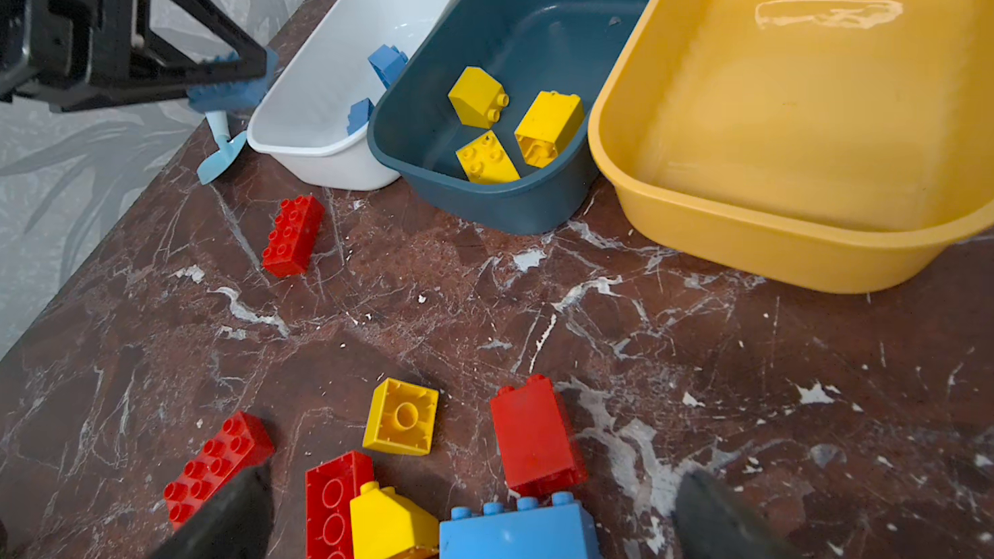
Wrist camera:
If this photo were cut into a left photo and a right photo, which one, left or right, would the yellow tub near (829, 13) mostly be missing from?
left
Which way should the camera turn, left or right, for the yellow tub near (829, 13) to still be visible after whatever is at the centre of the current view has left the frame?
right
